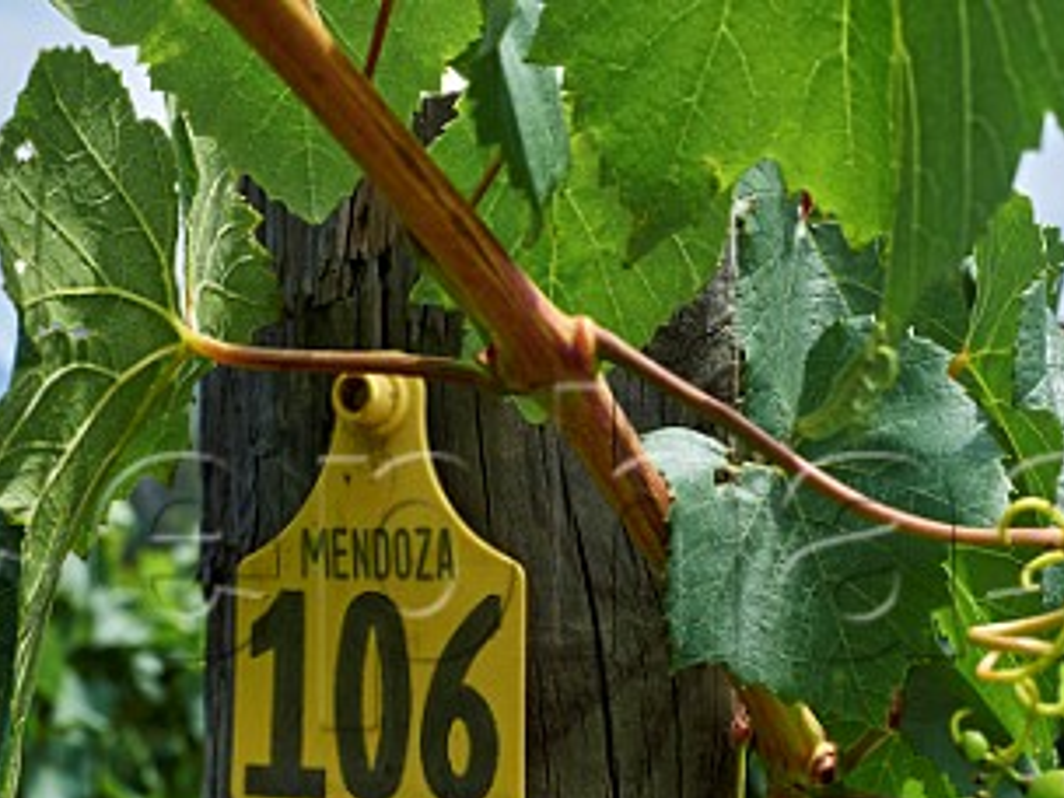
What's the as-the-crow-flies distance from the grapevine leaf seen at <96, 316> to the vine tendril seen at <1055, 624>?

It comes to 23.1 cm.

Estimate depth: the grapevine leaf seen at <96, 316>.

The grapevine leaf seen at <96, 316> sits about 79.3 cm away.

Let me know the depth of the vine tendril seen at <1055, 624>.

I'd say 81.7 cm.

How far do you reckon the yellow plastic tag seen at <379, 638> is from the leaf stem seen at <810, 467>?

About 16.1 cm apart.

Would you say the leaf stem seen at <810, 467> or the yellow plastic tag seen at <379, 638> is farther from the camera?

The yellow plastic tag is the farther one.

